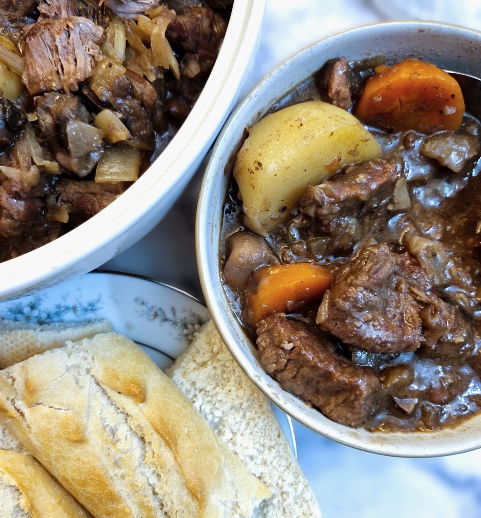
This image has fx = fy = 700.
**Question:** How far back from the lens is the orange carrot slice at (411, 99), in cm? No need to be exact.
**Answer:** 24 cm

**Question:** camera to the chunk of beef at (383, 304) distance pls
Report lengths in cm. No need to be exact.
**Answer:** 24 cm

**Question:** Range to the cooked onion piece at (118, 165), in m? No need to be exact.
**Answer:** 0.23 m

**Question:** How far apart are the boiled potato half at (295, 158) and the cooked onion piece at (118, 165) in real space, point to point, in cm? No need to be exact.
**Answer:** 6 cm

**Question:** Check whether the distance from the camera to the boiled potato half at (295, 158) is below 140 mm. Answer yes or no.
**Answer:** No

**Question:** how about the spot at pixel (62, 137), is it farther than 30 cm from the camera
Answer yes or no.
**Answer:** No

